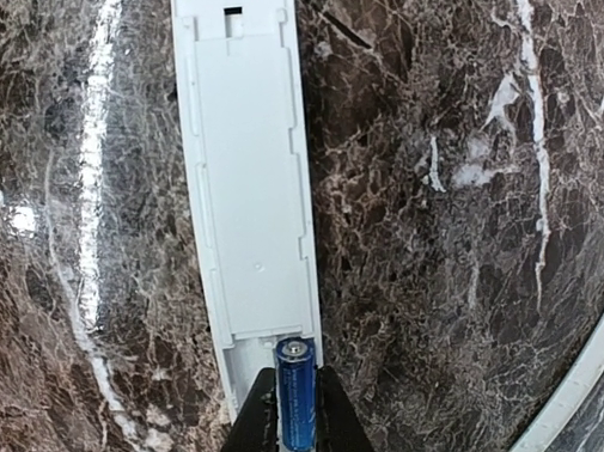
**Does nudging the strip seen at (602, 344) on its right side, as the camera sees it, move it farther or closer, relative to the battery seen at (297, 362)?**
closer

**Would it be correct to say the battery seen at (297, 362) sits farther from the lens than the strip seen at (602, 344)?**
no

**Sweeping a vertical line from the image's left edge toward its right, would it reach the strip seen at (602, 344) before the battery seen at (297, 362)?**
no

